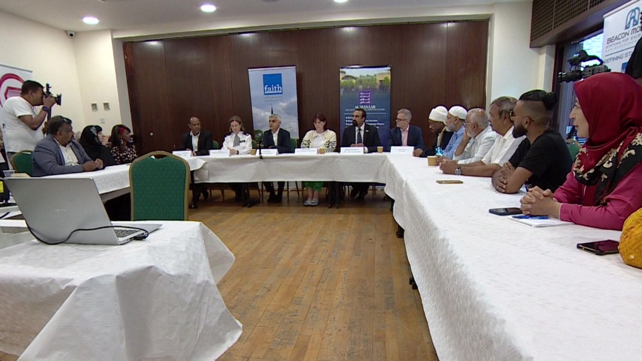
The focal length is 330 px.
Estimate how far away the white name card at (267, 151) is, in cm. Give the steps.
Opposite edges: (257, 152), (278, 153)
Real span ~ 26.8 cm
Span in the image = sqrt((278 - 257)**2 + (153 - 152)**2) = 21 px
Depth = focal length * real span / span in the image = 330 * 26.8 / 21 = 421.1 cm
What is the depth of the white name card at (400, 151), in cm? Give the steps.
Opposite edges: (390, 148), (413, 151)
Real span ~ 27.1 cm
Span in the image = sqrt((413 - 390)**2 + (151 - 148)**2) = 23 px
Depth = focal length * real span / span in the image = 330 * 27.1 / 23 = 388.8 cm
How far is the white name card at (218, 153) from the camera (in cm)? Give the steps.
Opposite edges: (209, 153), (230, 152)
Real span ~ 27.3 cm
Span in the image = sqrt((230 - 209)**2 + (153 - 152)**2) = 21 px
Depth = focal length * real span / span in the image = 330 * 27.3 / 21 = 429.0 cm
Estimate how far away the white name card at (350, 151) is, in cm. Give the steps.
Opposite edges: (340, 150), (364, 150)
Real span ~ 28.9 cm
Span in the image = 364 - 340 = 24 px
Depth = focal length * real span / span in the image = 330 * 28.9 / 24 = 397.4 cm
